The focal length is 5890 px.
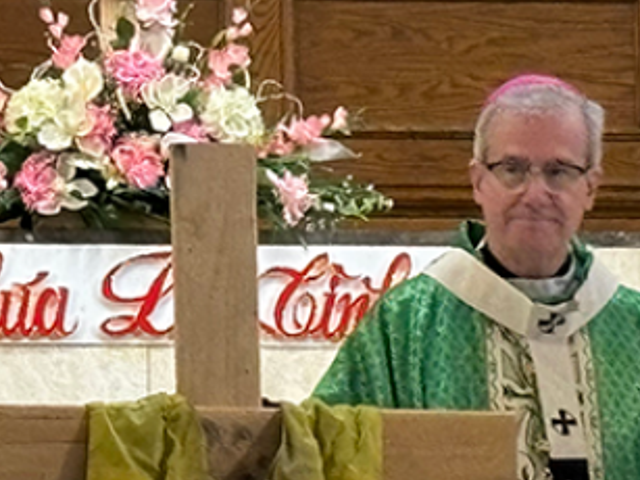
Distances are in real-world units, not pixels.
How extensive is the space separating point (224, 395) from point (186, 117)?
7553 mm

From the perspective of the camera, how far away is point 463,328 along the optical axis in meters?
9.00

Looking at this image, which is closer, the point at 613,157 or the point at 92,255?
the point at 92,255

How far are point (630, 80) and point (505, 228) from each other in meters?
8.46

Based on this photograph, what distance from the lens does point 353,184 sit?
13.5m

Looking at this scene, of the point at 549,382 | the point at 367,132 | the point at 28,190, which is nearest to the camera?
the point at 549,382

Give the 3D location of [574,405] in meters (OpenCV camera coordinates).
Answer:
(0.39, 0.25, 8.95)

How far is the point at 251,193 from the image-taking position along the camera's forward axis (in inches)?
216

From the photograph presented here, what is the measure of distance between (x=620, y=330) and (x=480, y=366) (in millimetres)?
224

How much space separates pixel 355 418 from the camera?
5.36m

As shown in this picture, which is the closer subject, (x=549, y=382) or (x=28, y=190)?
(x=549, y=382)

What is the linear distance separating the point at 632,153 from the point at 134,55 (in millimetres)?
4365

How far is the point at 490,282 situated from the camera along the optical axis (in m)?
9.02

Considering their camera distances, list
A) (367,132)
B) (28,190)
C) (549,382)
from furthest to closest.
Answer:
1. (367,132)
2. (28,190)
3. (549,382)

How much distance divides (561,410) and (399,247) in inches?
172

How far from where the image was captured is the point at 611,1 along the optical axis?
1739 cm

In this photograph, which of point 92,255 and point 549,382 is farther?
point 92,255

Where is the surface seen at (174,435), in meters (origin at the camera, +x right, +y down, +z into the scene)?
(-0.13, 0.17, 5.28)

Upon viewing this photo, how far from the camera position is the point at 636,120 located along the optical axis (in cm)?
1726

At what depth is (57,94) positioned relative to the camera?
12929 millimetres

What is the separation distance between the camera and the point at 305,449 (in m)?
5.28

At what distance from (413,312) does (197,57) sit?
722 cm

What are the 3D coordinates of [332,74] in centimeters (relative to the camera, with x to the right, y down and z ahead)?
(4, -48, 1718)
